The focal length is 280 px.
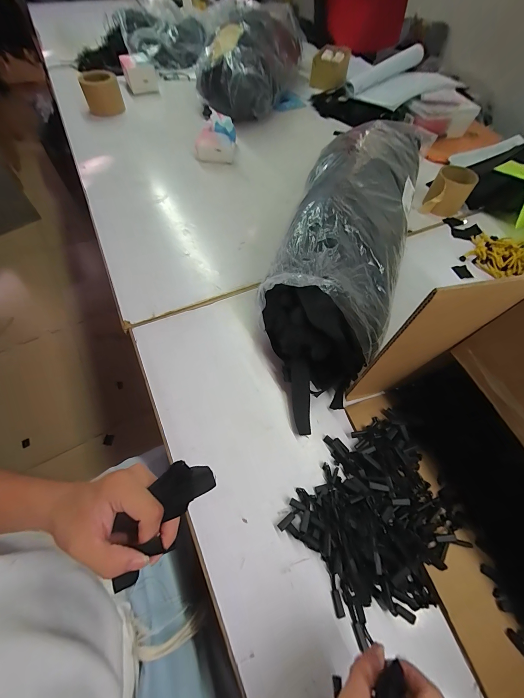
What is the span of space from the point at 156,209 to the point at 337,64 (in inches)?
36.69

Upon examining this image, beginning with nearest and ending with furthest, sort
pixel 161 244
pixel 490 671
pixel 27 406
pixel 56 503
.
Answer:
1. pixel 56 503
2. pixel 490 671
3. pixel 161 244
4. pixel 27 406

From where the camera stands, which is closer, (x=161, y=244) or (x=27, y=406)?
(x=161, y=244)

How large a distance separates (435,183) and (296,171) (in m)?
0.339

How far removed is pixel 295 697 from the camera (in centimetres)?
27.9

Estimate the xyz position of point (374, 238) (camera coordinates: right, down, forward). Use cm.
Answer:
(16.8, -16.5, 42.3)

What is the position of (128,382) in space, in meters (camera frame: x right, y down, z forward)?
(-0.608, 0.151, 1.297)

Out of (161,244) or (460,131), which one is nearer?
(161,244)

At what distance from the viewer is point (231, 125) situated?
2.546 feet

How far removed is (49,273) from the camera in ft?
5.170

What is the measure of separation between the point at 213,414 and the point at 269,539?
0.573ft

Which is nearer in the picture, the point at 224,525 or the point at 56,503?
the point at 56,503

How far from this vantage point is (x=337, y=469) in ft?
1.251

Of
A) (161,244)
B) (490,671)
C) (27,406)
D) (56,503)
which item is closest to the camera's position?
(56,503)

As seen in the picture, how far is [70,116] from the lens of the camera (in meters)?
0.856

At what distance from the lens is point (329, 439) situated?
402mm

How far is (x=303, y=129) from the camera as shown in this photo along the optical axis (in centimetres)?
89.8

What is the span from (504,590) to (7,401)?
5.414 ft

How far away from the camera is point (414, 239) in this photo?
0.631 metres

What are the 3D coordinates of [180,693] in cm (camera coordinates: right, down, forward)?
(-10.1, 42.8, 35.3)

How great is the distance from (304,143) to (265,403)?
82.9cm

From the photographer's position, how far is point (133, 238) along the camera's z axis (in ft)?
1.959

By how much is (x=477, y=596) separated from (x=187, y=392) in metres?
0.433
